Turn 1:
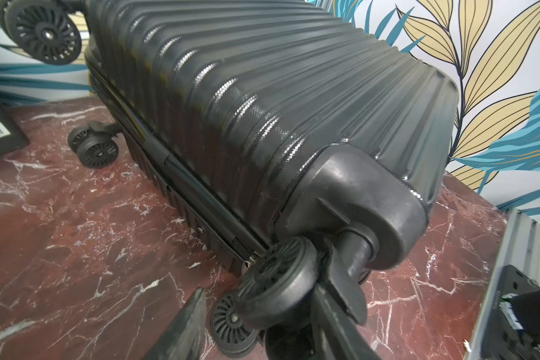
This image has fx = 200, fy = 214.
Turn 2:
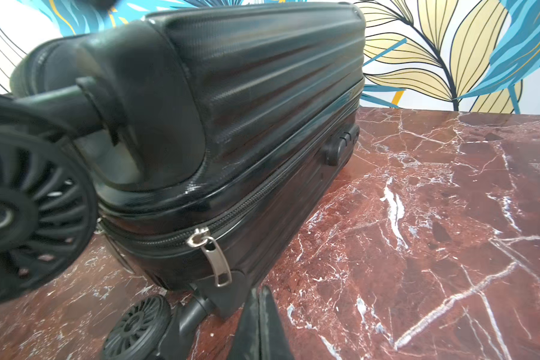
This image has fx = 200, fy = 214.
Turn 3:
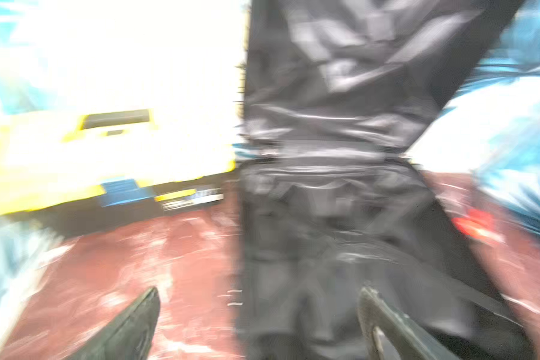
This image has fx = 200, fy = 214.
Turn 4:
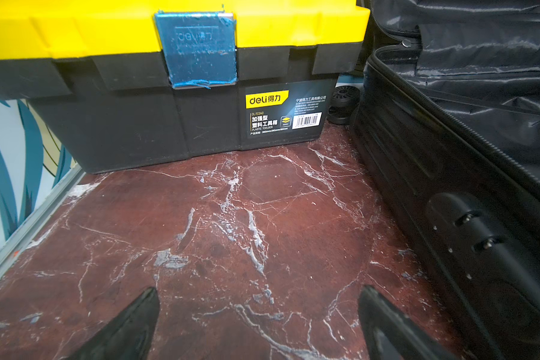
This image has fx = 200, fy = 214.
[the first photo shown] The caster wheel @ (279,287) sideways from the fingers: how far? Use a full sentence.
The left-right offset of the caster wheel @ (279,287) with respect to the end effector is 9 mm to the right.
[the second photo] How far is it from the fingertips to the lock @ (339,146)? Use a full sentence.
The lock @ (339,146) lies roughly 210 mm from the fingertips.
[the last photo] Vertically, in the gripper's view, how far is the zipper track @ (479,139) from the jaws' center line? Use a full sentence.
In the end effector frame, the vertical misalignment between the approach axis and the zipper track @ (479,139) is 50 mm up.
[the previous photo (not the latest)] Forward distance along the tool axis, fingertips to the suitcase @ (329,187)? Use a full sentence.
For the fingertips to be even with the suitcase @ (329,187), the arm must advance 363 mm.
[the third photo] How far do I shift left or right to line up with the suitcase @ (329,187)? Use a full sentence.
To be in line with the suitcase @ (329,187), the fingertips should slide 171 mm to the right.
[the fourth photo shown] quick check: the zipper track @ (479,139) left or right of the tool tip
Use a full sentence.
Compared with the jaws, the zipper track @ (479,139) is off to the right.
